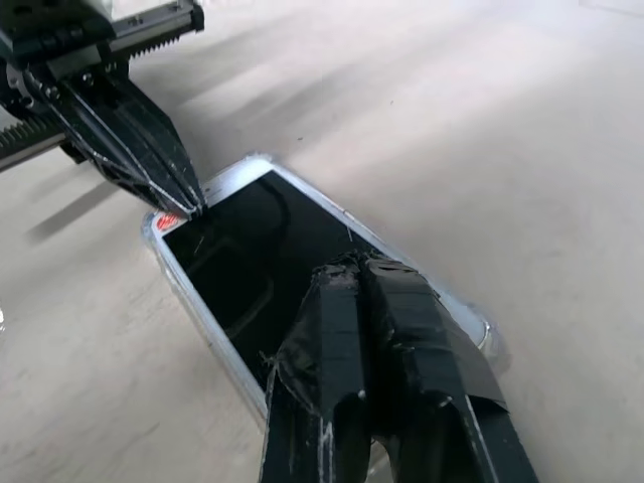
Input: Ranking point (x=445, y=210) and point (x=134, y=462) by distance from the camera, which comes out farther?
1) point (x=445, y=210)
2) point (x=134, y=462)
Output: 1
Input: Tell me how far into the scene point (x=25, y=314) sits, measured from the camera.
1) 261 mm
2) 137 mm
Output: 2
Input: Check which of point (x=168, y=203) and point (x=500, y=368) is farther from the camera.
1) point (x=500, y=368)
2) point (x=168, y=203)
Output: 2
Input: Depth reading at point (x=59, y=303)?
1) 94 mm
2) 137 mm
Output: 2
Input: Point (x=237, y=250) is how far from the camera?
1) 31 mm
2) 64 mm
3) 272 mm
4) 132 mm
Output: 4
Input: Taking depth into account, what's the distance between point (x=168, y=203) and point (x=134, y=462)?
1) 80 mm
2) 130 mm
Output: 1
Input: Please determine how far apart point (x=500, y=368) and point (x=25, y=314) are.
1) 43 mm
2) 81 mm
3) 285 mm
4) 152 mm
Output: 4
